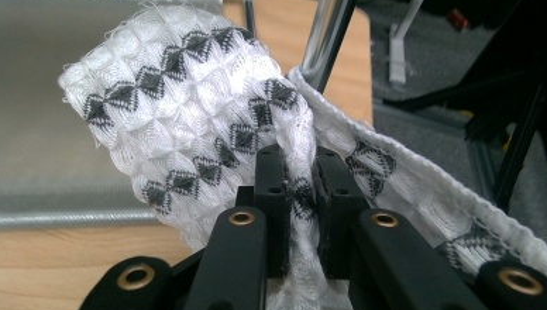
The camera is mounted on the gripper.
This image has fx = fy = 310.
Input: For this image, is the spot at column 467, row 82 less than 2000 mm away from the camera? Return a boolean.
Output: True
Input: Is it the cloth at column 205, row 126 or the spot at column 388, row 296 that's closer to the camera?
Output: The spot at column 388, row 296.
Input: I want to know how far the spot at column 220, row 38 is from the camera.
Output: 11.5 cm.
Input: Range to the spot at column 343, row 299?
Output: 8.2 cm.
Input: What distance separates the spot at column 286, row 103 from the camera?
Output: 10.3 cm.
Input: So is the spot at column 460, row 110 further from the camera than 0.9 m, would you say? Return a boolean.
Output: True
